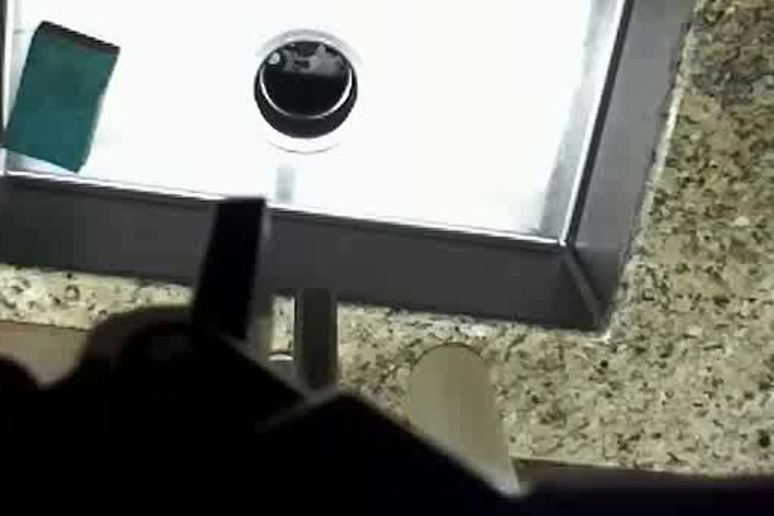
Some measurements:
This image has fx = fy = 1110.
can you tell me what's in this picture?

it's a view down into a metal sink with a green sponge and a round drain, set in a speckled counter, with dark gripper parts in the foreground.

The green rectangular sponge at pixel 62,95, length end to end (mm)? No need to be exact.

120 millimetres

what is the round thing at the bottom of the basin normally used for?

it's a drain, so it lets water run out of the basin.

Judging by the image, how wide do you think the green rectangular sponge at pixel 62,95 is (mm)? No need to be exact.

70 millimetres

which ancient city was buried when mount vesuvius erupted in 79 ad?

pompeii was buried by that eruption, along with nearby towns like herculaneum.

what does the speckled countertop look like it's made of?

it looks like it's made of granite or a similar speckled stone.

